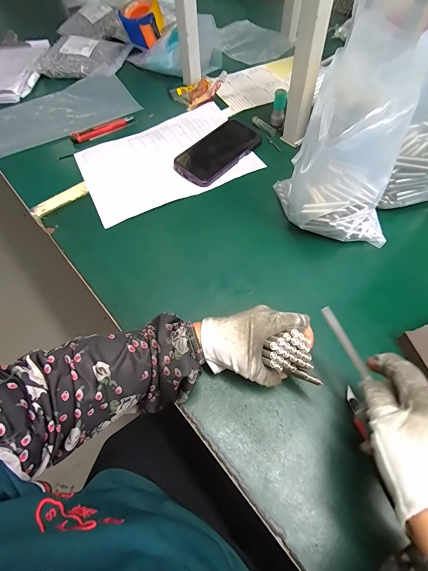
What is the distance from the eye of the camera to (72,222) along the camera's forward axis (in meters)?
0.503

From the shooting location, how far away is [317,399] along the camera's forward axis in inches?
13.51

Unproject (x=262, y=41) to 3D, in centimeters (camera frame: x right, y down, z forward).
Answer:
(12.7, -64.2, 82.7)

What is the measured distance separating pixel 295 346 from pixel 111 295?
0.250 meters

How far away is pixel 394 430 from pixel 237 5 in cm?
142.4

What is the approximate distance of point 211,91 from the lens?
2.062 ft

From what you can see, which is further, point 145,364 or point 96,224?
point 96,224

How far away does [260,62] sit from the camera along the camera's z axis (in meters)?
0.770

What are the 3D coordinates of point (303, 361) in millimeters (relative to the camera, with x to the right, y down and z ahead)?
(87, 74, 307)

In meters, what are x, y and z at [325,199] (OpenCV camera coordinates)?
(0.149, -0.115, 0.422)

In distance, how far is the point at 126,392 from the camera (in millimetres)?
314

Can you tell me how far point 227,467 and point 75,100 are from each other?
80.1 cm

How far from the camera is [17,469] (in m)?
0.236

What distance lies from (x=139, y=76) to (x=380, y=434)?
2.972ft

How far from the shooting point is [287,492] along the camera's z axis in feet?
0.978

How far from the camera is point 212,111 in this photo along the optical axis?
63.7 centimetres

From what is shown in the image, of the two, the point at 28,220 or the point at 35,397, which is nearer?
the point at 35,397

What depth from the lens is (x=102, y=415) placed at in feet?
1.038

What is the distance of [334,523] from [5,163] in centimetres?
76.8

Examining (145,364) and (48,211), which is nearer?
(145,364)

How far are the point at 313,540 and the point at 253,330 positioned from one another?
0.626 ft

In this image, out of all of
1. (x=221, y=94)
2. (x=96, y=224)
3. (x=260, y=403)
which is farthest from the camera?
(x=221, y=94)

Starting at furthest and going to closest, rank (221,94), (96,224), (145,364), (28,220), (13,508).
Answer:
1. (28,220)
2. (221,94)
3. (96,224)
4. (145,364)
5. (13,508)
